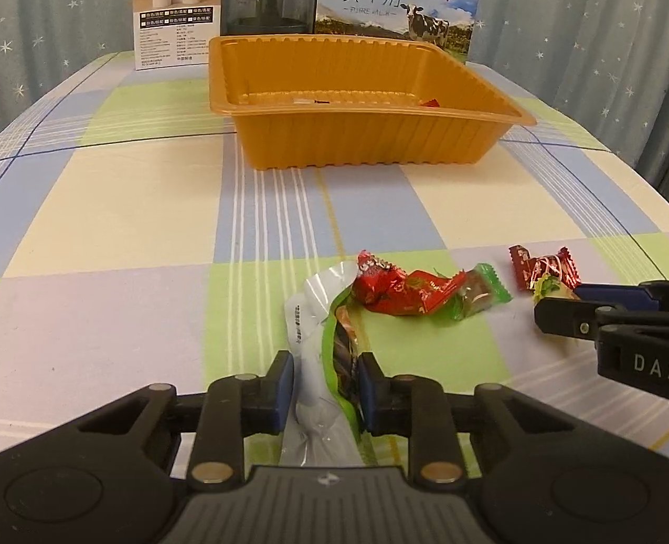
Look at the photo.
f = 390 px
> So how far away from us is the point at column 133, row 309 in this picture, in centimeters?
18.6
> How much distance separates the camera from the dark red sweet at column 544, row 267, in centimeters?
22.4
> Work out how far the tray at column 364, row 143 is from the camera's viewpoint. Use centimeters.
29.2
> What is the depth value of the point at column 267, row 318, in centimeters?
19.5
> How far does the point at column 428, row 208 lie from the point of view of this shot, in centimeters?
28.4
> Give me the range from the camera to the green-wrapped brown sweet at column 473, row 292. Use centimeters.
20.3
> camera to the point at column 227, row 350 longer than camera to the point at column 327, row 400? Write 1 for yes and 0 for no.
1
